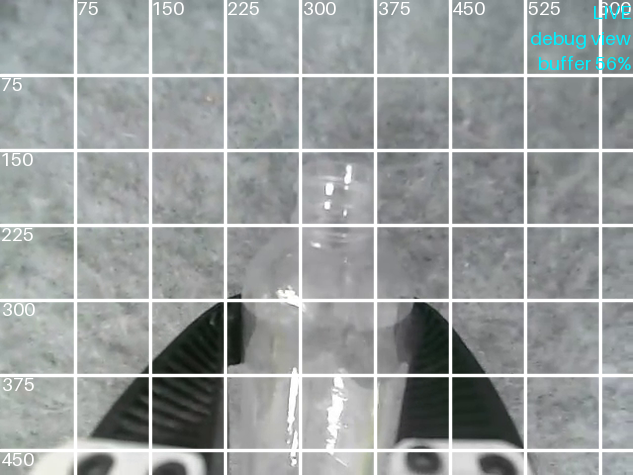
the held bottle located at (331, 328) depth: 12 cm
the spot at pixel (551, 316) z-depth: 13 cm
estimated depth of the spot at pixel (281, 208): 12 cm
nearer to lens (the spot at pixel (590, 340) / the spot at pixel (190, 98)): The spot at pixel (190, 98)
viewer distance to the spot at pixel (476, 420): 9 cm
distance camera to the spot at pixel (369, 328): 12 cm
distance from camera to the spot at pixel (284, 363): 13 cm
